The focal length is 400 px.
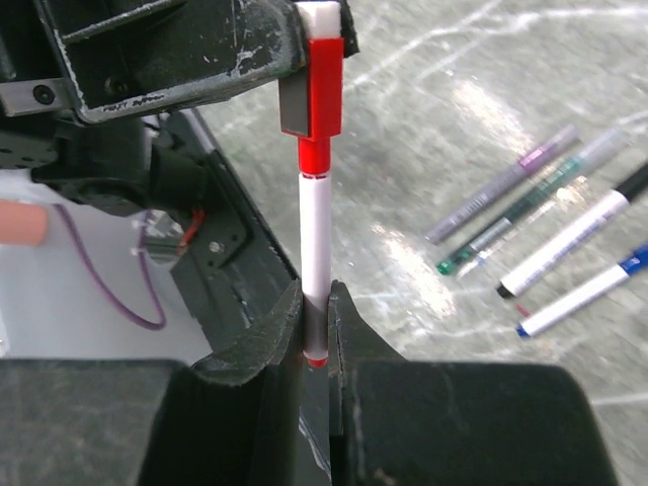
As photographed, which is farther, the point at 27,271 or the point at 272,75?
the point at 27,271

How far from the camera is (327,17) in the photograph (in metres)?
0.09

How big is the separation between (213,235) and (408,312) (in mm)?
214

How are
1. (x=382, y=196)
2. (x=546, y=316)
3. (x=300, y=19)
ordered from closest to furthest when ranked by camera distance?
(x=300, y=19), (x=546, y=316), (x=382, y=196)

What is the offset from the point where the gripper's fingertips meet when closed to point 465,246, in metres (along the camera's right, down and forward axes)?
(0.099, -0.015, 0.131)

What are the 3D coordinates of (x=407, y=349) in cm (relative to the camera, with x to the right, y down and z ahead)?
(5.7, 8.2, 30.0)

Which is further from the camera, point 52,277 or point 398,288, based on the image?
point 52,277

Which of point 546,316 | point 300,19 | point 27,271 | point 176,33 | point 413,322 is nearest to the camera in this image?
point 300,19

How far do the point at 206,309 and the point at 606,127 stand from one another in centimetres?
36.8

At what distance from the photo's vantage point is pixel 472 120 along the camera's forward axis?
0.29 meters

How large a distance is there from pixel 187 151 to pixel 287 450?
423 mm

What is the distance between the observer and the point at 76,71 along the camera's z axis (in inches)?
4.66

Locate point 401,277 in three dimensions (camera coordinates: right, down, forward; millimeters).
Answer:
(54, 28, 308)

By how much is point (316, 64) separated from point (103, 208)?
0.31m

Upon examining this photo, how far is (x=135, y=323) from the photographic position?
0.47 metres

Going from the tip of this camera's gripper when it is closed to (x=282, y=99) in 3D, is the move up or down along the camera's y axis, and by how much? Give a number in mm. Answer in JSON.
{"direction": "up", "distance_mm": 54}

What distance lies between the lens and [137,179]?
1.063 feet

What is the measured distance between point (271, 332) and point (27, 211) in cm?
65.9

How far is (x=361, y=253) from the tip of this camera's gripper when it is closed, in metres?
0.18

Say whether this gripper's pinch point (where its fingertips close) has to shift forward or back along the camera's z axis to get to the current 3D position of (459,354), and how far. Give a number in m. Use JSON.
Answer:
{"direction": "forward", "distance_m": 0.132}

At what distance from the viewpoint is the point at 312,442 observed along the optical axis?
61 millimetres

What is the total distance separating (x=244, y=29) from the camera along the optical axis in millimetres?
92

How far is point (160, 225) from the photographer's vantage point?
45.7cm

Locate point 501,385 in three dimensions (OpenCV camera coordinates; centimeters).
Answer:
(1.4, 1.2, 3.2)

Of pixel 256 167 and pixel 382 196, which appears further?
pixel 256 167

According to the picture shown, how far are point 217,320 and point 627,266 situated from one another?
0.34m

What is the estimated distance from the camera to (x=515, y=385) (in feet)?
0.11
